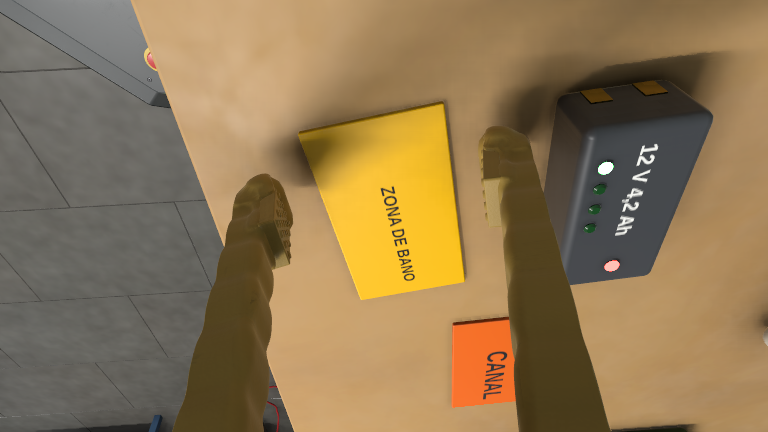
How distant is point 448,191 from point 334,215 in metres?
0.054

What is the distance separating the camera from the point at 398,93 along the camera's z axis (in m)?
0.167

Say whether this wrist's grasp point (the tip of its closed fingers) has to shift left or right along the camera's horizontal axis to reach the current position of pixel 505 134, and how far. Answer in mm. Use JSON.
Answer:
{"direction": "right", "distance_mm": 44}

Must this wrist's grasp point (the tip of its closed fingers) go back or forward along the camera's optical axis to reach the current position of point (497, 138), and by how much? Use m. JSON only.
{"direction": "back", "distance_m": 0.020}

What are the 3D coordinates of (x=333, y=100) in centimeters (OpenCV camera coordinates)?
(-2.0, -4.5, 16.8)

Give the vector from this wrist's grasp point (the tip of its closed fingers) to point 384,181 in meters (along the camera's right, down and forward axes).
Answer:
(0.001, -0.001, 0.018)

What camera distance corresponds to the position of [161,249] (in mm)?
1406

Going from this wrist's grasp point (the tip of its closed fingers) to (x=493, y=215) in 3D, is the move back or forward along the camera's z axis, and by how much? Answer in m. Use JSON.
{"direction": "back", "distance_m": 0.035}

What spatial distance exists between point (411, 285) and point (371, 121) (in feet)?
0.338

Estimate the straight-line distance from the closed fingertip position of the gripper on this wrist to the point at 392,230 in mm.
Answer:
43

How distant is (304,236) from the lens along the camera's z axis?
213mm

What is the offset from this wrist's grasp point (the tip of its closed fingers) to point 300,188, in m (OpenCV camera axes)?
(-0.037, 0.002, 0.021)

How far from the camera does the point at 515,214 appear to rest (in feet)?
0.372

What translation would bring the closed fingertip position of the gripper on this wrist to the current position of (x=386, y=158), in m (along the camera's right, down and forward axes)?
(0.002, -0.010, 0.010)

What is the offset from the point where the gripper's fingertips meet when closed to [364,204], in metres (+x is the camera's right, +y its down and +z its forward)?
(-0.008, 0.009, 0.026)

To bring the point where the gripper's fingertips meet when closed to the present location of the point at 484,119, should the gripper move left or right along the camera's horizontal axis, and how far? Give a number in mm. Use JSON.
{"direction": "right", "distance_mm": 42}

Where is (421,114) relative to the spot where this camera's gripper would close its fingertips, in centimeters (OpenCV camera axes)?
(1.6, -2.6, -0.2)

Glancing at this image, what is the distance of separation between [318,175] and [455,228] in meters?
0.072

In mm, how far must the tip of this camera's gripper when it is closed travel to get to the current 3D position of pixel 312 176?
36

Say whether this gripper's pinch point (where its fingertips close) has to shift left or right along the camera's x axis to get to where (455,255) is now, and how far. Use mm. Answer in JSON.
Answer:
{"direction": "right", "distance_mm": 38}
